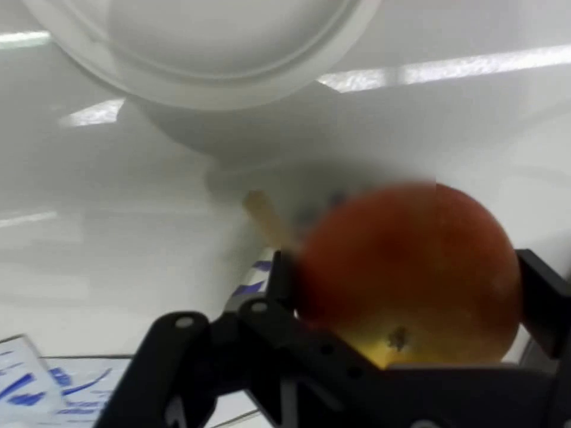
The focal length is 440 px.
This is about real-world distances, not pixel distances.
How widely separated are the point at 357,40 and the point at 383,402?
0.157m

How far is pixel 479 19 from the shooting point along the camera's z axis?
0.202 m

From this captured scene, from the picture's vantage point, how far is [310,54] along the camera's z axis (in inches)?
7.33

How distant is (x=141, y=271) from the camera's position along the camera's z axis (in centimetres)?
22.4

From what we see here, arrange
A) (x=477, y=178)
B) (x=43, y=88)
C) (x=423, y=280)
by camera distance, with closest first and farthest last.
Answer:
(x=423, y=280)
(x=43, y=88)
(x=477, y=178)

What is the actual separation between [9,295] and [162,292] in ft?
0.220

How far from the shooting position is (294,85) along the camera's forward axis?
0.190 metres

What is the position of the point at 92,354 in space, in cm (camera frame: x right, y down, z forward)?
(-10.2, 7.5, 24.1)

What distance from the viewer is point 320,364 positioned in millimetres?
88

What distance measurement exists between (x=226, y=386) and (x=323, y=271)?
1.63 inches

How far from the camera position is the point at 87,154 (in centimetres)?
19.4

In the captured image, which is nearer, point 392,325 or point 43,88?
point 392,325

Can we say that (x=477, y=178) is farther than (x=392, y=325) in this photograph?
Yes

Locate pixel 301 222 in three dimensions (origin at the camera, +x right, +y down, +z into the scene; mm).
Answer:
(9, 5, 231)

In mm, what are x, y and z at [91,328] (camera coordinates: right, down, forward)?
(-99, 59, 233)

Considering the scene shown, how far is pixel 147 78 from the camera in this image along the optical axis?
0.577 feet

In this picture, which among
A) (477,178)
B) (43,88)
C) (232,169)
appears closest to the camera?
(43,88)

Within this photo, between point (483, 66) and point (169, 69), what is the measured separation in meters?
0.151

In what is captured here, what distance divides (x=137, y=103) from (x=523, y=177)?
21.5 centimetres

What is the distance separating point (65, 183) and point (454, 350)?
0.170 metres

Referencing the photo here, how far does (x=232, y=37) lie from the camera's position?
0.181 m

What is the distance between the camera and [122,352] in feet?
0.800

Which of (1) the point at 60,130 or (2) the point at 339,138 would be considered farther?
(2) the point at 339,138
